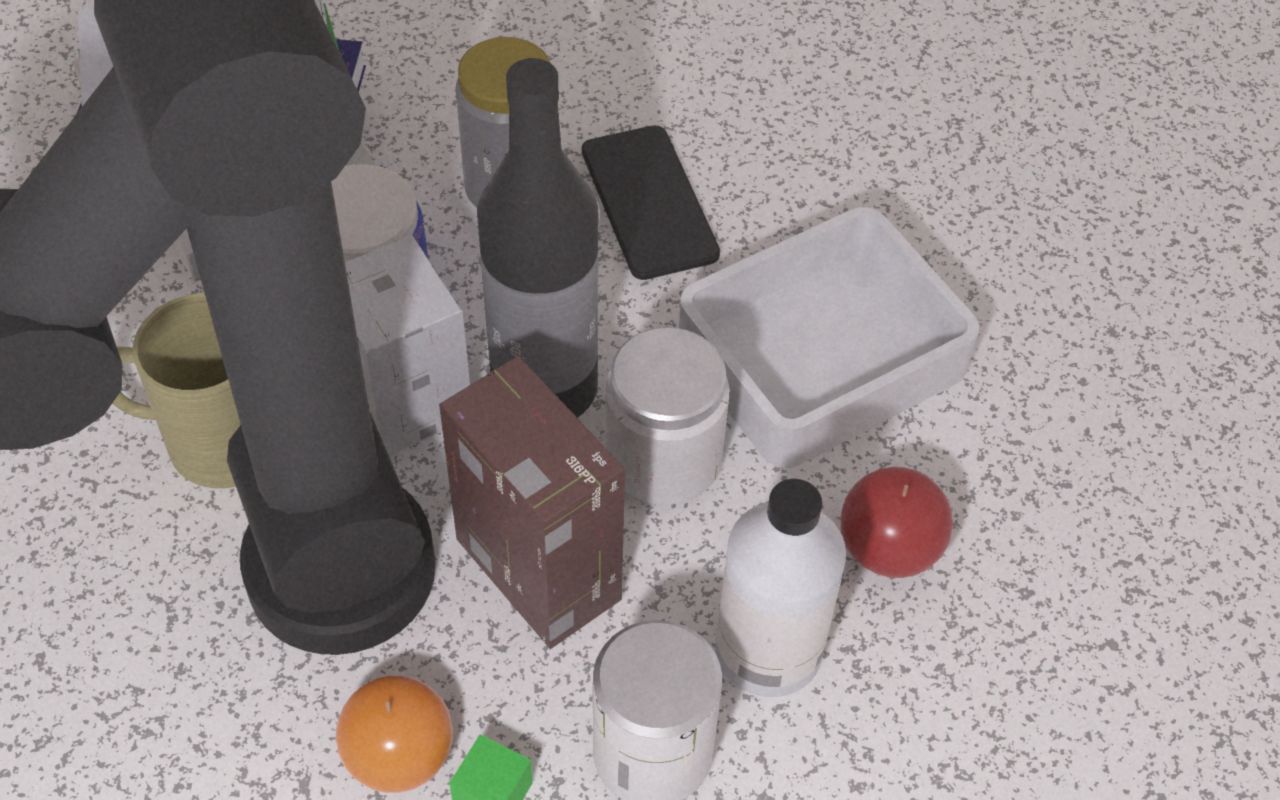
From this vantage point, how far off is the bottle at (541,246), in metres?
1.051m from the camera.

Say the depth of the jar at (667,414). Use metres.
I'd estimate 1.088m.

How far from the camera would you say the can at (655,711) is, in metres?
The can at (655,711) sits about 0.964m away.

